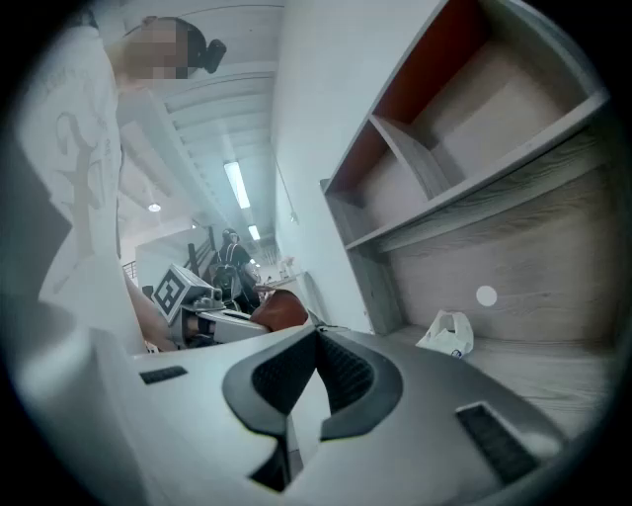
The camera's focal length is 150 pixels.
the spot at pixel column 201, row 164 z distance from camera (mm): 1727
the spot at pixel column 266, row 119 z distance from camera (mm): 1484
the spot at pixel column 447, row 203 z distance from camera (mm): 207
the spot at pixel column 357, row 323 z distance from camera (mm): 883
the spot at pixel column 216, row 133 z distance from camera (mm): 1411
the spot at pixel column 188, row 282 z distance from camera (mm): 166
